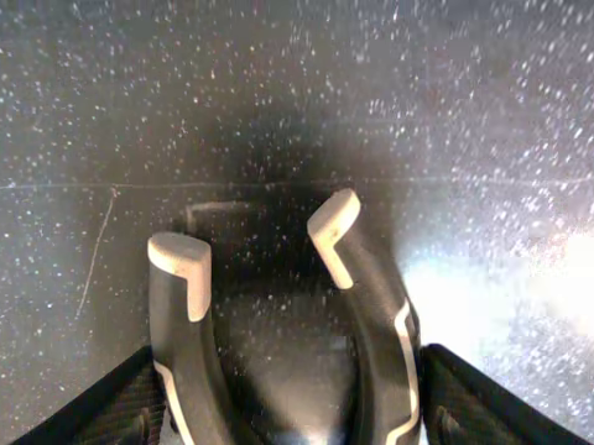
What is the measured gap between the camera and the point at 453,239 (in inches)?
3.87

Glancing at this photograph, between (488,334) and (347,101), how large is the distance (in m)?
0.068

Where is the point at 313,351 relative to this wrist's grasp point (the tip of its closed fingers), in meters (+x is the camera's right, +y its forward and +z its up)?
(0.007, 0.004, 0.004)

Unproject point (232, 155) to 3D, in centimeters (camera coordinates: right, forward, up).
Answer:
(-1.5, 9.0, 1.5)

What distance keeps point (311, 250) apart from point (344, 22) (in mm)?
51

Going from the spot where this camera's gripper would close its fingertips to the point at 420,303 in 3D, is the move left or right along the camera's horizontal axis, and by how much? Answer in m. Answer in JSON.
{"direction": "right", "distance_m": 0.034}

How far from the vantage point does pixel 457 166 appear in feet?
0.313

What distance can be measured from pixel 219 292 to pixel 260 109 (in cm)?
4.3

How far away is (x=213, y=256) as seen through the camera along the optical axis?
9.3 centimetres

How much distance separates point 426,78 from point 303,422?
0.293 feet

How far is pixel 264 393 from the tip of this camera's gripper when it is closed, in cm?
1.0

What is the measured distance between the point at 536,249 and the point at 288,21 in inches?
3.16

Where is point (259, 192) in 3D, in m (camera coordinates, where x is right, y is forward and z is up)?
(-0.009, 0.092, 0.007)

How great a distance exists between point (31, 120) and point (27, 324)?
4.8 cm

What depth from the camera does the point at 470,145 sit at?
95mm

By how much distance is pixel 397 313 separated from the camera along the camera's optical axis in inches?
3.30

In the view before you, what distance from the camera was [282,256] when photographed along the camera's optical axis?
3.74 inches

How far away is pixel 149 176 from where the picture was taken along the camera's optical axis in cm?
8.9

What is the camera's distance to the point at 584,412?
110 millimetres

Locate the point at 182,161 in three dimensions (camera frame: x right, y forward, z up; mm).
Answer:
(-26, 89, 14)

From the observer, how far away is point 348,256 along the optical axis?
8.1cm
